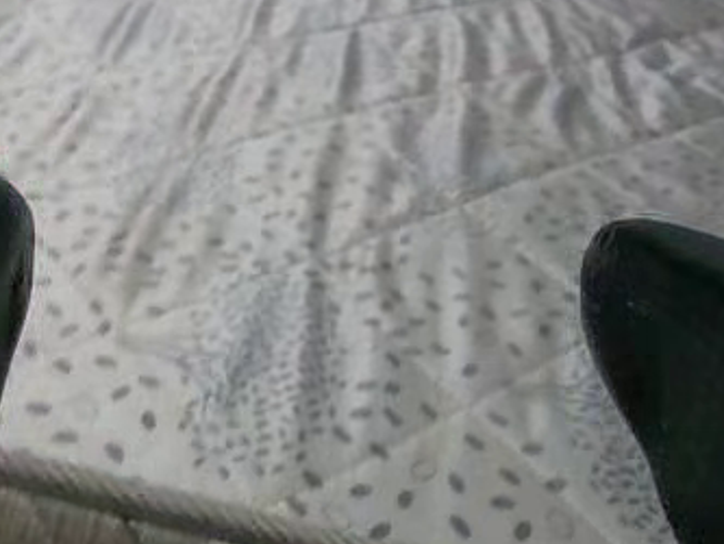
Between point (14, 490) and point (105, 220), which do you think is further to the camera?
point (105, 220)

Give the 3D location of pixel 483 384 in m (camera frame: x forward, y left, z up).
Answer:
(0.371, -0.048, -0.045)

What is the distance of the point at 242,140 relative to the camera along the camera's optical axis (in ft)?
1.553

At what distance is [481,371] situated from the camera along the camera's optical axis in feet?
1.235

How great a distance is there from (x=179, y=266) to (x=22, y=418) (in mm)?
103

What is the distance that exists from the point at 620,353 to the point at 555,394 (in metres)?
0.284

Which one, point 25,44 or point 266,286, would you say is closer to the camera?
point 266,286

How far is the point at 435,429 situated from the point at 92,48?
12.71 inches

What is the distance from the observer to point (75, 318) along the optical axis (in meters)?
0.349

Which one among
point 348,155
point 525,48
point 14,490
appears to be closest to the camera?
point 14,490

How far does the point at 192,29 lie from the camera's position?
564mm

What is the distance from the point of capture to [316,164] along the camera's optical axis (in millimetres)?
470

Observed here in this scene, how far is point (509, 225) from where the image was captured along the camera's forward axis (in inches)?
18.19

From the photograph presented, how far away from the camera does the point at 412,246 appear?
43.2cm

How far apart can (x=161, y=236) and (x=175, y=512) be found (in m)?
0.144

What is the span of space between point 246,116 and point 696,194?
262 millimetres

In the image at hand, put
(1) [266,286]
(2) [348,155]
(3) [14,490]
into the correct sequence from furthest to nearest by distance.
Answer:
1. (2) [348,155]
2. (1) [266,286]
3. (3) [14,490]

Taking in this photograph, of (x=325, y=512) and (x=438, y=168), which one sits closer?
(x=325, y=512)

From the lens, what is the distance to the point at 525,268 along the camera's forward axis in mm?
437

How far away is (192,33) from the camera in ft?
1.832

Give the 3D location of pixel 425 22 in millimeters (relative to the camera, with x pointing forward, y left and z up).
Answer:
(644, -46, 183)

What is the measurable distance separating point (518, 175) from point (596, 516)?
0.219 m

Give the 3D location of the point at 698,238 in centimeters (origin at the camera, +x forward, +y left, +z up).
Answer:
(9.5, -3.4, 0.4)
